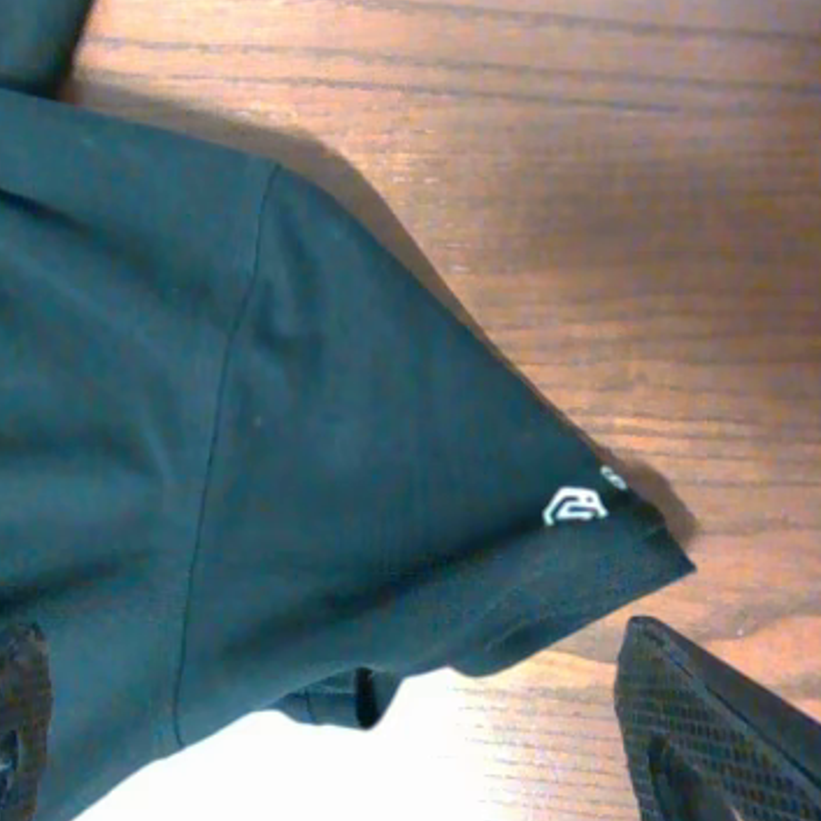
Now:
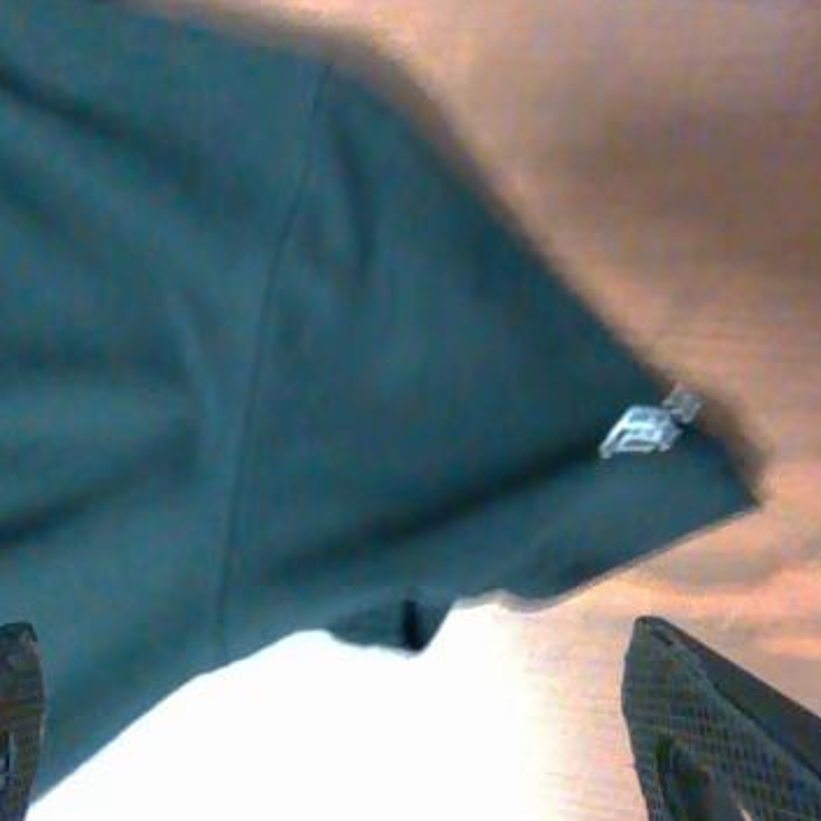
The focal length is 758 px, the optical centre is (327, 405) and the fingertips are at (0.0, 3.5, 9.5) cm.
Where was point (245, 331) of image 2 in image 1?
[202, 413]
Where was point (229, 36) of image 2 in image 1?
[181, 135]
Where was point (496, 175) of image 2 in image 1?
[434, 267]
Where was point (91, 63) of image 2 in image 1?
[50, 160]
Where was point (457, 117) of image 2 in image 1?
[396, 212]
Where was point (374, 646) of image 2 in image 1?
[326, 723]
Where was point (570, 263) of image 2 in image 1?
[504, 349]
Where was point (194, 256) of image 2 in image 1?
[150, 342]
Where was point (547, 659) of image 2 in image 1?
[492, 729]
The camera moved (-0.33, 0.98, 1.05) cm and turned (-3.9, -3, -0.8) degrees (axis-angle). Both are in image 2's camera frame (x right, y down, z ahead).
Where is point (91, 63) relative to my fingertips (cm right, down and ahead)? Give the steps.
Same point in image 1: (50, 160)
Lens distortion: small
Corrected for the turn = (50, 160) rotated by (3.9, 3, 0.8) degrees = (92, 103)
Disparity in y = 103 - 63 = 40 px
Pixels from centre = 103 - 405 = -302 px
Depth = (focal length * move down - pixels from centre * move ahead) / disparity = (758 * 0.98 - (-302) * 1.05) / 40 = (742.84 - (-317.1)) / 40 = 1059.94 / 40 = 26.5 cm
Right of the camera ~ -8.3 cm
Down from the camera ~ -12.1 cm
Offset = (right, down, depth) - fingertips = (-8.3, -12.1, 26.5) - (0.0, 3.5, 9.5) = (-8.3, -15.6, 17.0) cm
Between the fingers? no
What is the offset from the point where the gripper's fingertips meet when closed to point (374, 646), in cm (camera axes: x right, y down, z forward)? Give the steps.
Same point in image 1: (326, 723)
Lens distortion: small, but the parallax is too slight for a reliable depth
Depth ~ 23.7 cm
Right of the camera = (x - centre x) * depth / focal length = (374 - 327) * 23.7 / 758 = 1.5 cm
Down from the camera = (y - centre y) * depth / focal length = (646 - 405) * 23.7 / 758 = 7.5 cm
Offset = (right, down, depth) - fingertips = (1.5, 7.5, 23.7) - (0.0, 3.5, 9.5) = (1.5, 4.0, 14.2) cm
Between the fingers? no
